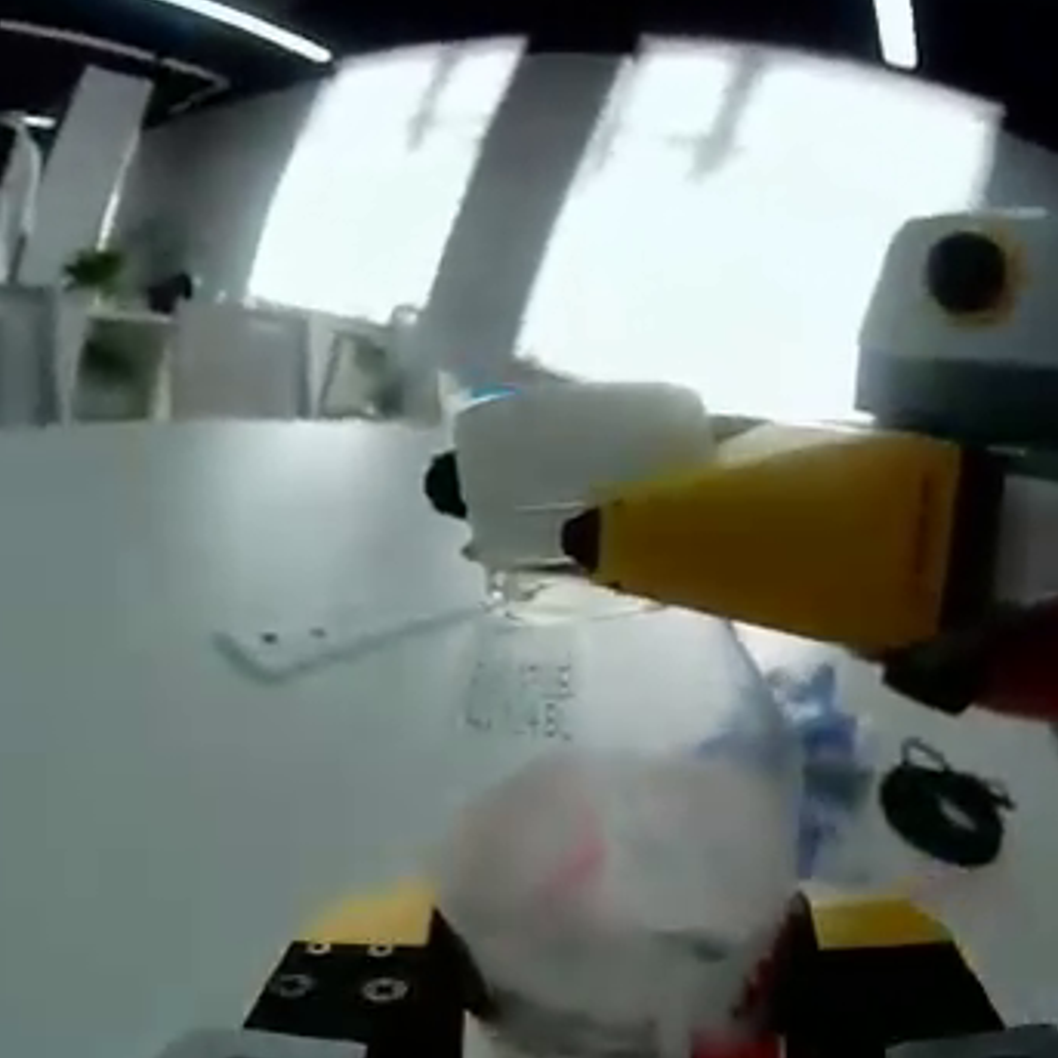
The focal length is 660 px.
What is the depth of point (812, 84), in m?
2.039
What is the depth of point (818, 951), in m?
0.083
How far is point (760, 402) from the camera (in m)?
2.467
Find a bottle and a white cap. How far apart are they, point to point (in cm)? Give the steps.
Bottle: pixel (612, 871), depth ~ 8.0 cm
White cap: pixel (544, 451), depth ~ 7.9 cm
Offset across the image ~ 5.4 cm
Depth offset = 8.0 - 7.9 = 0.1 cm
Straight-line distance = sqrt(offset across the image**2 + depth offset**2) = sqrt(5.4**2 + 0.1**2) = 5.4 cm
